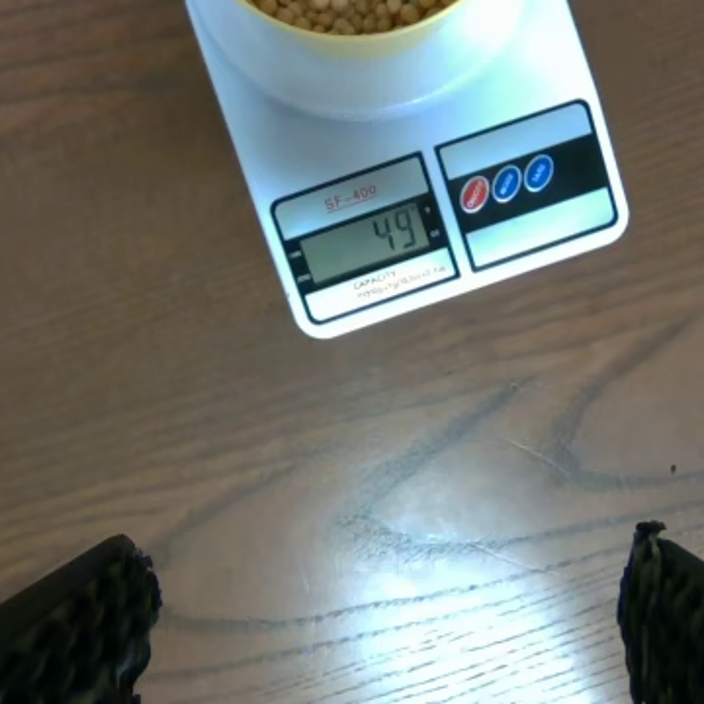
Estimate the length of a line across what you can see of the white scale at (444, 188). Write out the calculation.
Real span ≈ 15.0 cm
Opposite edges: (245, 174), (584, 61)
Span in pixels = √((584 - 245)² + (174 - 61)²) = 357 px
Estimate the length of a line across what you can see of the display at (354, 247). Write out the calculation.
Real span ≈ 5.1 cm
Opposite edges: (308, 262), (423, 225)
Span in pixels = √((423 - 308)² + (262 - 225)²) = 121 px
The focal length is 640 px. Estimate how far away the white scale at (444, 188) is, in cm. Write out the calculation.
Depth = focal length · real span / span in pixels = 640 · 15.0 / 357 = 26.9 cm
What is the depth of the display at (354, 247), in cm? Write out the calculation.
Depth = focal length · real span / span in pixels = 640 · 5.1 / 121 = 27.0 cm
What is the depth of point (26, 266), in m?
0.29
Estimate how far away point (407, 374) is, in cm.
29.0
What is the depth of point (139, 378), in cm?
28.9
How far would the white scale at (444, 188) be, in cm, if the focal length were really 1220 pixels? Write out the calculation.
Depth = focal length · real span / span in pixels = 1220 · 15.0 / 357 = 51.3 cm
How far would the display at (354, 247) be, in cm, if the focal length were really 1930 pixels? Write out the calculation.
Depth = focal length · real span / span in pixels = 1930 · 5.1 / 121 = 81.3 cm
